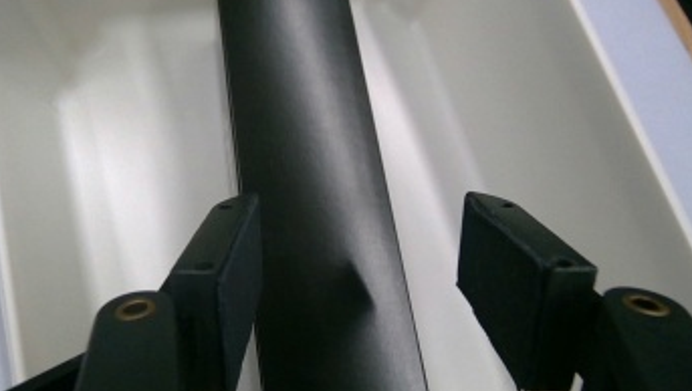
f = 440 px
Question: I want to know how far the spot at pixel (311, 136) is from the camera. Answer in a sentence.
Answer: Along the camera's viewing axis, the spot at pixel (311, 136) is 0.140 m out.

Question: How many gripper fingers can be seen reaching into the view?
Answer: Two fingers

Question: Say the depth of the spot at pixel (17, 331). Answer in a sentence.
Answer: The picture puts the spot at pixel (17, 331) at a depth of 0.128 m.

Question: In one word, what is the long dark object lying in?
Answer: Bin

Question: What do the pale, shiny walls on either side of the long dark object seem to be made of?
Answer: They seem to be made of smooth plastic.

